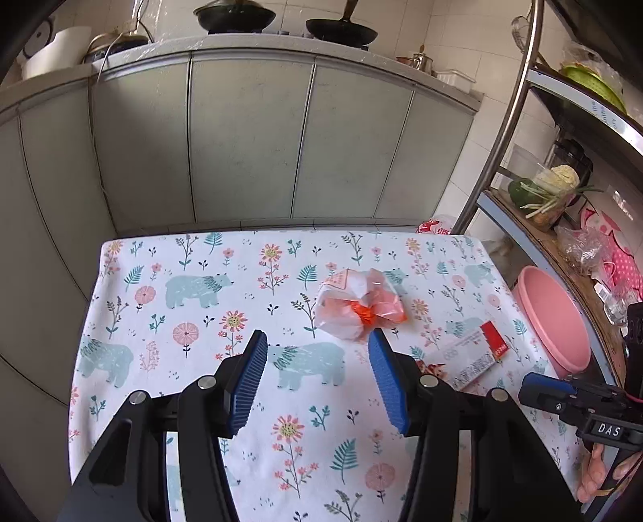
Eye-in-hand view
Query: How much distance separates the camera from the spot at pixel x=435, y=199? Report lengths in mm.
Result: ~1143 millimetres
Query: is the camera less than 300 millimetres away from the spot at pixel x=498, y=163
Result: no
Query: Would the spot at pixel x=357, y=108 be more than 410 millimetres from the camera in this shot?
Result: yes
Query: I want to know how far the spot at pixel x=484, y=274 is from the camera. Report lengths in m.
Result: ~0.30 metres
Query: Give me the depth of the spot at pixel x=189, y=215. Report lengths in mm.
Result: ~855 millimetres
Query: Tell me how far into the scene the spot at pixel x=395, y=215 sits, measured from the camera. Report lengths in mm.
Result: ~1165 millimetres
